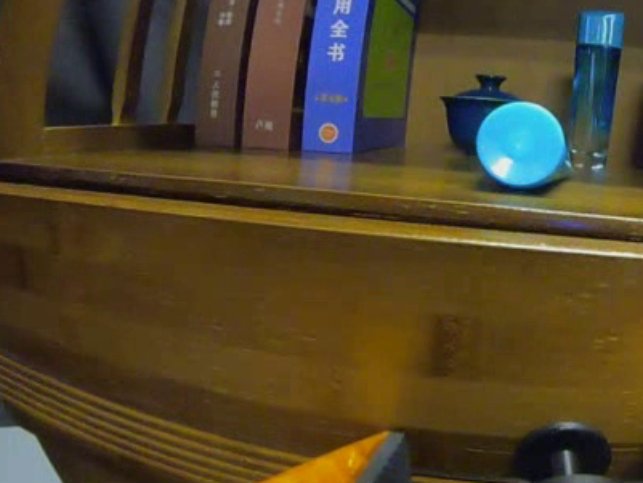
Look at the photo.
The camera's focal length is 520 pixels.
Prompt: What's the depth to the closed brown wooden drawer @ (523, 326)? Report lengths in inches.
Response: 5.2

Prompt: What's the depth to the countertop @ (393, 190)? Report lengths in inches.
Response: 6.6

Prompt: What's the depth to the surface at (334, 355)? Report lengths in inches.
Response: 6.0

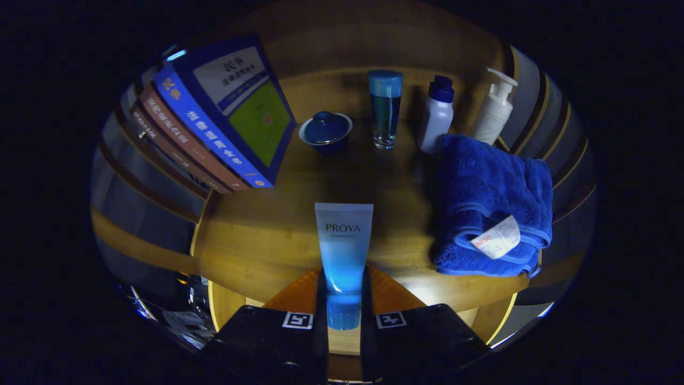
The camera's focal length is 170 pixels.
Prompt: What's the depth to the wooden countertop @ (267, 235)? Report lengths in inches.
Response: 6.9

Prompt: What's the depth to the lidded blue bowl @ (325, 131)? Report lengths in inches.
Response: 7.1

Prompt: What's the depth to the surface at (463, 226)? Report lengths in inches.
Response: 4.2

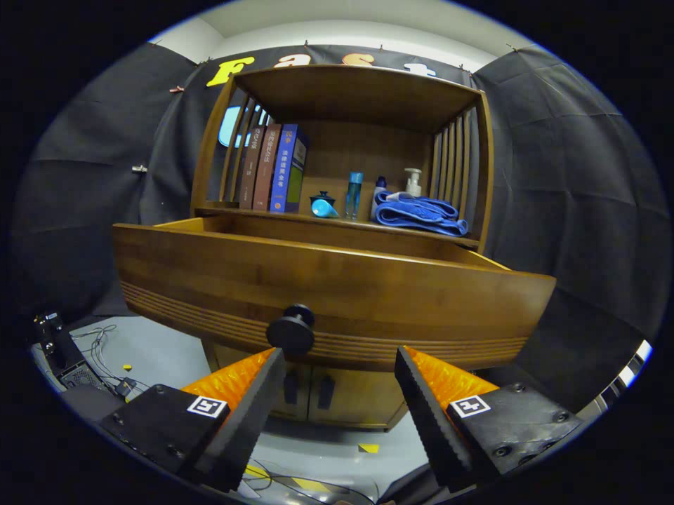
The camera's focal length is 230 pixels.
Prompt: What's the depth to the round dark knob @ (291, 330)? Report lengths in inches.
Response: 6.3

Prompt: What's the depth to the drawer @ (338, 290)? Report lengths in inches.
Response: 7.2

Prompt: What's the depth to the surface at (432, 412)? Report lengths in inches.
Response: 2.6

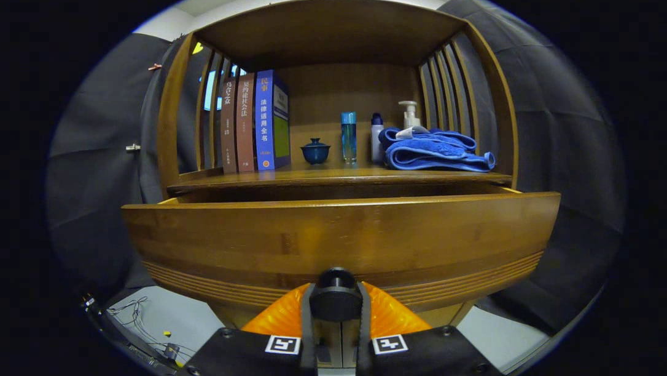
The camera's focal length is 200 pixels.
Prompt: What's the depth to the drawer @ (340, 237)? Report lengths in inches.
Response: 5.3

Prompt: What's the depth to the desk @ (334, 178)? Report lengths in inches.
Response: 9.1

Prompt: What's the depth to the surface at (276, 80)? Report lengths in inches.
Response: 15.7

